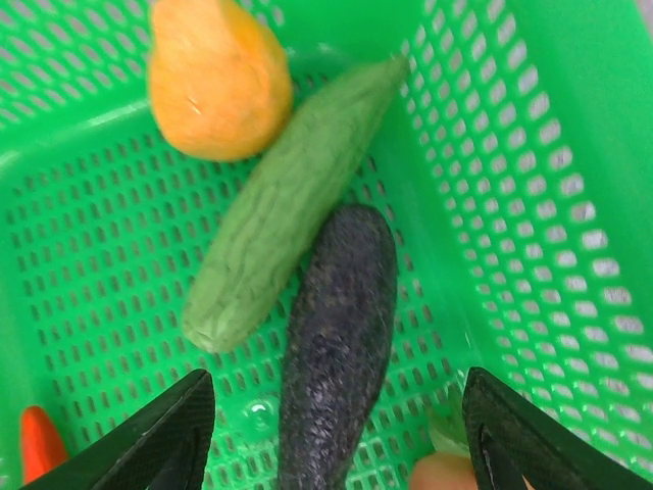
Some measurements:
1. If a spotlight sweeping sideways lit the eggplant first and then the yellow-orange fruit @ 216,77, which way was it moving, right or left?
left
2. Would the left-right distance between the yellow-orange fruit @ 216,77 and the eggplant start shrinking if the yellow-orange fruit @ 216,77 rolled toward the right of the picture?
yes
